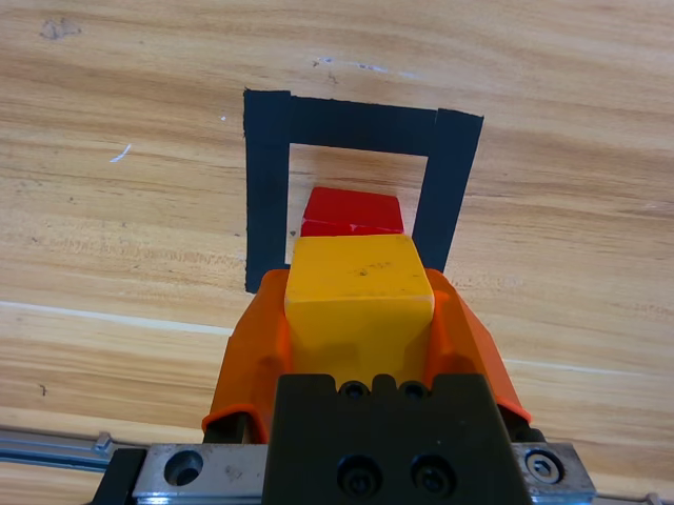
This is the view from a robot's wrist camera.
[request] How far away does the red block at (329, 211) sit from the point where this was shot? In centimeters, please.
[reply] 16.7
